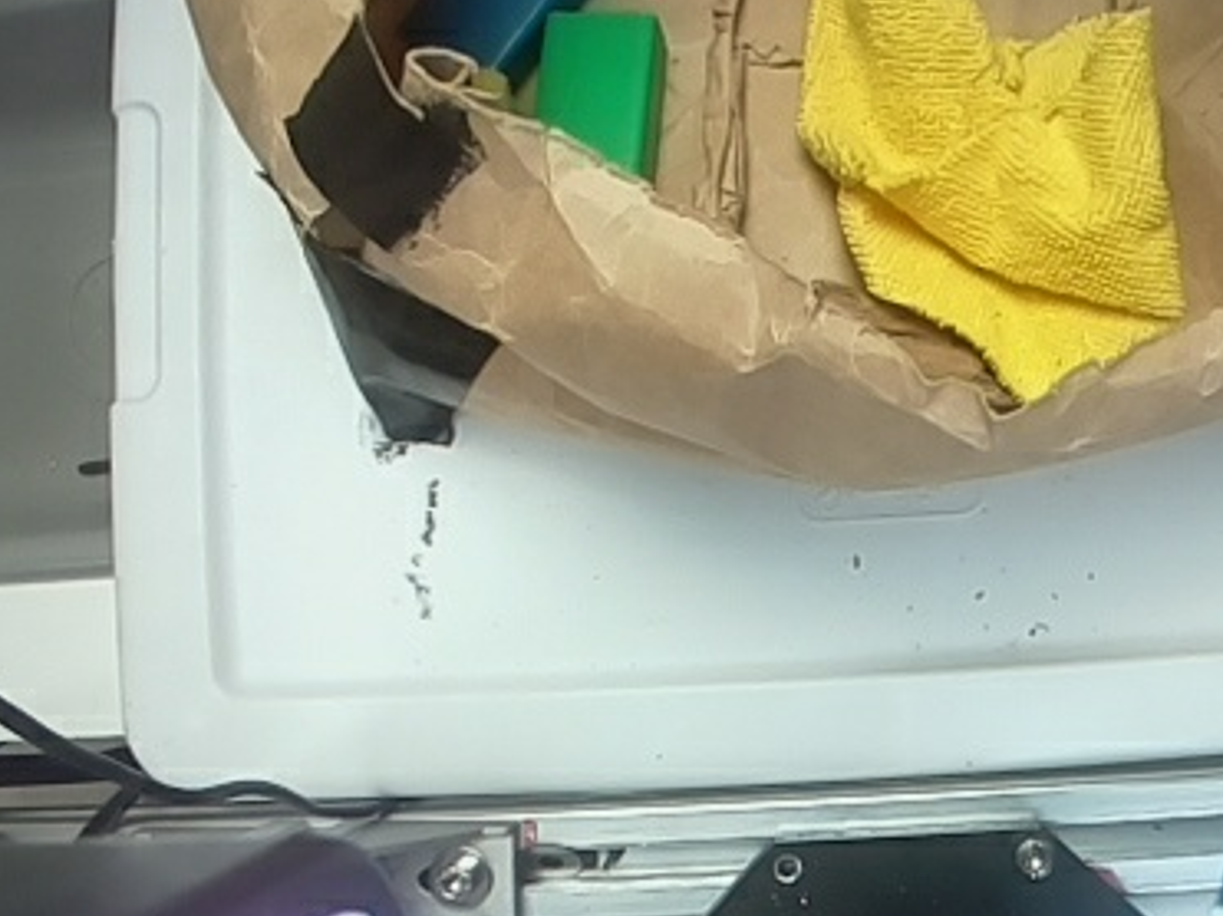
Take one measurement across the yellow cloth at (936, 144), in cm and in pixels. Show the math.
Real size ≈ 8.3 cm
Endpoints: (812, 160), (1159, 117)
Size in pixels = √((1159 - 812)² + (160 - 117)²) = 350 px
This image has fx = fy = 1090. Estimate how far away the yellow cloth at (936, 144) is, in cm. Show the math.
Depth = focal length × real size / size in pixels = 1090 × 8.3 / 350 = 25.8 cm
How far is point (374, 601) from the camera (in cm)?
28.3
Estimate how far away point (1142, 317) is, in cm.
26.5
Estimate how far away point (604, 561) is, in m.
0.281
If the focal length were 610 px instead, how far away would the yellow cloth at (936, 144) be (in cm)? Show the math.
Depth = focal length × real size / size in pixels = 610 × 8.3 / 350 = 14.5 cm
